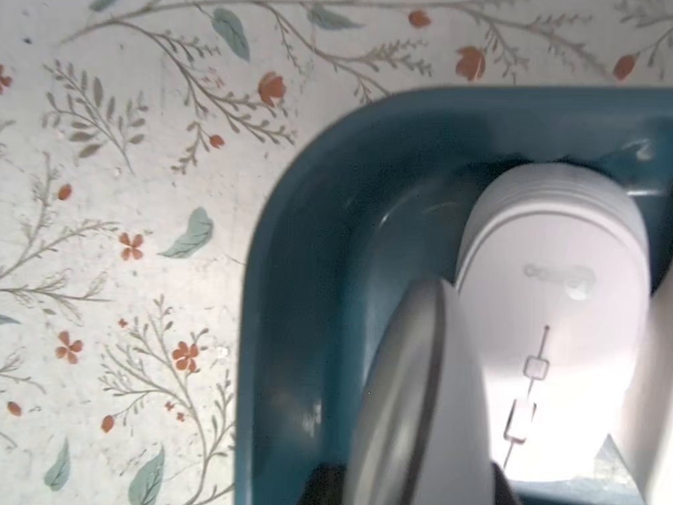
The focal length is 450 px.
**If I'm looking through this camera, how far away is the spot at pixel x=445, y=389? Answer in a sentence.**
The spot at pixel x=445, y=389 appears at a camera distance of 7.2cm.

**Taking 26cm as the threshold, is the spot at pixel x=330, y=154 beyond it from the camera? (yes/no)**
No

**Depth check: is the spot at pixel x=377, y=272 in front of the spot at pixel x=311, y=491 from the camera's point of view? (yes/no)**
No

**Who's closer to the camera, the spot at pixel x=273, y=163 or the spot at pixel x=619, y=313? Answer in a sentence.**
From the camera's viewpoint, the closer of the spot at pixel x=273, y=163 and the spot at pixel x=619, y=313 is the spot at pixel x=619, y=313.

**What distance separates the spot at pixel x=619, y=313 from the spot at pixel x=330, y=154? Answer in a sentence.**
Measured point to point, the spot at pixel x=619, y=313 and the spot at pixel x=330, y=154 are 9.3cm apart.

